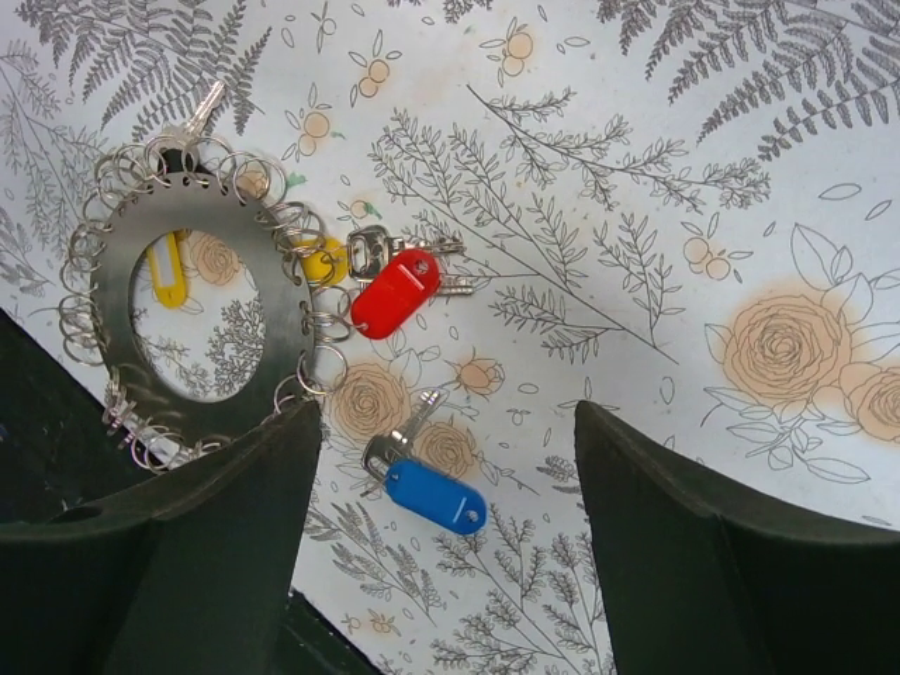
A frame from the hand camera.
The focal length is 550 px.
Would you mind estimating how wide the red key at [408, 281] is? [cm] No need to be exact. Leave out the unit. 2
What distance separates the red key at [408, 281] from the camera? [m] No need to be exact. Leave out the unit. 0.24
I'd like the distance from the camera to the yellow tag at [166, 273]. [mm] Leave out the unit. 280
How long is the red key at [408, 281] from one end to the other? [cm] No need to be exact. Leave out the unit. 5
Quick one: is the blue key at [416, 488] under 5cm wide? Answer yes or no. yes
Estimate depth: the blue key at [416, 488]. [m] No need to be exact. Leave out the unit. 0.25
